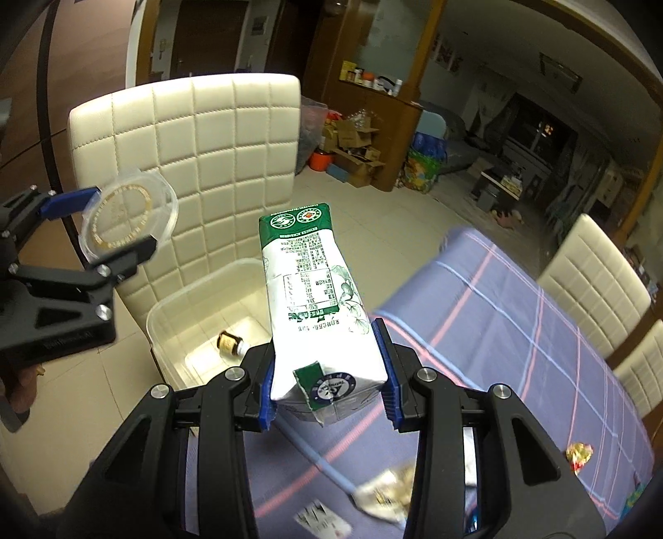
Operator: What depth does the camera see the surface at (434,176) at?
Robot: The surface at (434,176) sits about 2.35 metres away.
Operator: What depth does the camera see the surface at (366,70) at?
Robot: The surface at (366,70) sits about 1.98 metres away.
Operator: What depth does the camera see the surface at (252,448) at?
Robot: The surface at (252,448) sits about 0.16 metres away.
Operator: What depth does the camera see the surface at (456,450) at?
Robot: The surface at (456,450) sits about 0.04 metres away.
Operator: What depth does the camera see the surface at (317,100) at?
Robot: The surface at (317,100) sits about 2.15 metres away.
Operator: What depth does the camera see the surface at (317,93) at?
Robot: The surface at (317,93) sits about 2.12 metres away.
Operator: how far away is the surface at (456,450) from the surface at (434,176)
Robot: About 2.70 metres, straight-line.
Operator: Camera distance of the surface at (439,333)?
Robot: It's about 0.29 metres away.
